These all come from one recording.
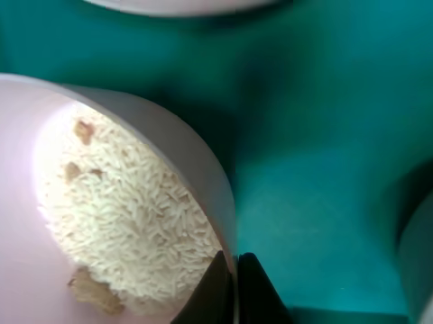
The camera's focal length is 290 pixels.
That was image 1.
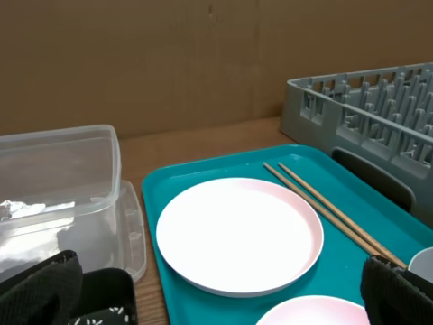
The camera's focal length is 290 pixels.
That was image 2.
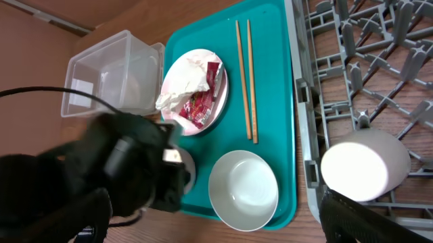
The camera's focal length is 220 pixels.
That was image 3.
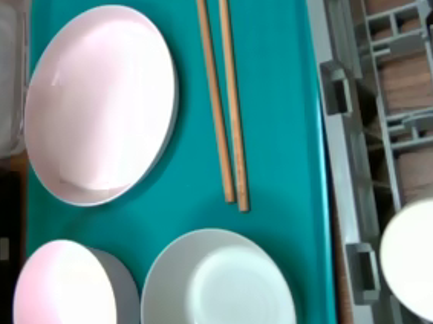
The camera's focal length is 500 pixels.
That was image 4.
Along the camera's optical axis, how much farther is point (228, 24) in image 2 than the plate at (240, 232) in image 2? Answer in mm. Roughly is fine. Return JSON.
{"estimate_mm": 215}
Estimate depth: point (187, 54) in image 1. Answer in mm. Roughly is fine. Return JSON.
{"estimate_mm": 117}
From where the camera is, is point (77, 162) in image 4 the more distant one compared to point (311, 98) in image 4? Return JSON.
{"estimate": true}
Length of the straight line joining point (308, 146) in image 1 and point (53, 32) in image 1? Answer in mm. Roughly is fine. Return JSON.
{"estimate_mm": 116}
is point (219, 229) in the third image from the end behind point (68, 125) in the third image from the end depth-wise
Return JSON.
{"estimate": false}
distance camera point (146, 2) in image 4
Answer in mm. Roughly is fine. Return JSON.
{"estimate_mm": 462}
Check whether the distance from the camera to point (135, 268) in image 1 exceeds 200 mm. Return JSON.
{"estimate": false}
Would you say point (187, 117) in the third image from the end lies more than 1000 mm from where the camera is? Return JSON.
{"estimate": false}
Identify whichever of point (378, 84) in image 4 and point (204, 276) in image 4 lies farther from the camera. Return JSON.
{"estimate": "point (204, 276) in image 4"}
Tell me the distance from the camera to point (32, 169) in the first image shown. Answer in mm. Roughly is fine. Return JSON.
{"estimate_mm": 122}
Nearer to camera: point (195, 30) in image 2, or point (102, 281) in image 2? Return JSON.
{"estimate": "point (102, 281) in image 2"}
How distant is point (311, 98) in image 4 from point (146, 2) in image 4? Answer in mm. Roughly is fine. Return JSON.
{"estimate_mm": 194}
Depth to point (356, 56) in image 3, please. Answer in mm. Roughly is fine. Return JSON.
{"estimate_mm": 310}
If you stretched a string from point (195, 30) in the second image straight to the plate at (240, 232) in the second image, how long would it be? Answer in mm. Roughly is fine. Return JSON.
{"estimate_mm": 392}
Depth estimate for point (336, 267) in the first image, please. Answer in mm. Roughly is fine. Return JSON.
{"estimate_mm": 138}
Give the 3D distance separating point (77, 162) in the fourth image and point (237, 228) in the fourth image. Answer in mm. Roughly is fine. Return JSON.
{"estimate_mm": 182}
